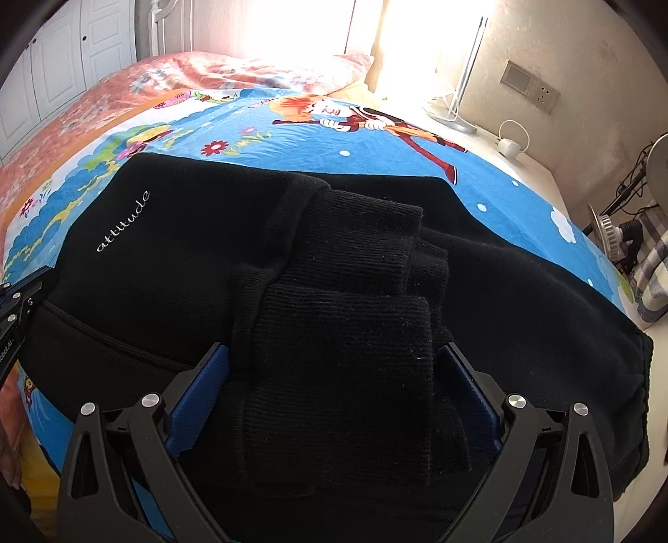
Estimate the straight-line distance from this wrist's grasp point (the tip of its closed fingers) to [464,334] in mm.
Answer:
80

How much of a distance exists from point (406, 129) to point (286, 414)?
405 millimetres

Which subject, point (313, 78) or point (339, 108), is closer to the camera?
point (339, 108)

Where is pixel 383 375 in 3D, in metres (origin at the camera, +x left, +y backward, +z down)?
(-0.018, -0.091, 0.037)

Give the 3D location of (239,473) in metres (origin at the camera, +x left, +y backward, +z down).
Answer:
(0.037, -0.073, 0.076)

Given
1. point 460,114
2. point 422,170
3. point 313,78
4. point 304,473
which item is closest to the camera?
point 304,473

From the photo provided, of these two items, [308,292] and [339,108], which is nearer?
[308,292]

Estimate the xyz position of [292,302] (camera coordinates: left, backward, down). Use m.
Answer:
(0.018, -0.105, 0.010)

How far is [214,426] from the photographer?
3.26 inches

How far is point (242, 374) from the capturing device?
0.101 m

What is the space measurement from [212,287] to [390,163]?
0.785ft

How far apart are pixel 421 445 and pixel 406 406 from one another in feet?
0.058

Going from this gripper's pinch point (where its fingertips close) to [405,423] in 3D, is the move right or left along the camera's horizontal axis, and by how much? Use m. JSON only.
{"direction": "right", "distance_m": 0.025}

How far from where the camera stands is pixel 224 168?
0.145 metres

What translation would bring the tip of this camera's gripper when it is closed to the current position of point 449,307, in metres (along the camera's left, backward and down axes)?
(-0.071, -0.022, -0.017)

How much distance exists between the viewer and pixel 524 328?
5.62 inches

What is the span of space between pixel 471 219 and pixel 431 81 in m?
0.672

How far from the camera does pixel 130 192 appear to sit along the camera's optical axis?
0.475 feet

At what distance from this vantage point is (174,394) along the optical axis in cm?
6.8

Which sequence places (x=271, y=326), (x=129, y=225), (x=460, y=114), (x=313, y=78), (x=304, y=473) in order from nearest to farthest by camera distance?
(x=304, y=473) → (x=271, y=326) → (x=129, y=225) → (x=313, y=78) → (x=460, y=114)

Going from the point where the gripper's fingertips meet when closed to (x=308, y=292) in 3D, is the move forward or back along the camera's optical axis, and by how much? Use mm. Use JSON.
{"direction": "back", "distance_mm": 22}

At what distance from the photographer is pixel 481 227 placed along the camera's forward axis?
19.2cm

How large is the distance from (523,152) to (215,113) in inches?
31.56

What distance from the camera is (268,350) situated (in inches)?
3.88

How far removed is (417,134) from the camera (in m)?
0.342

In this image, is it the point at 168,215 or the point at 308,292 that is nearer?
the point at 308,292

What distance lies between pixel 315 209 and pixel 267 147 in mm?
195
